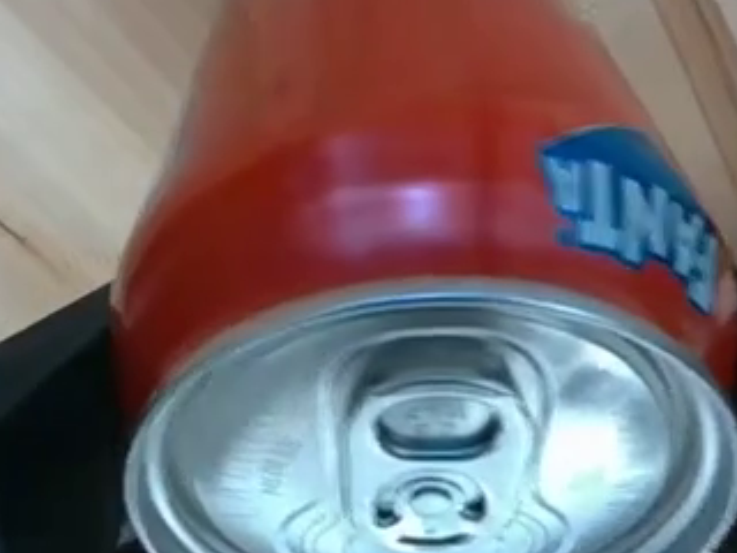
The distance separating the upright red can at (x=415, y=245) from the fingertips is 4.8 cm.
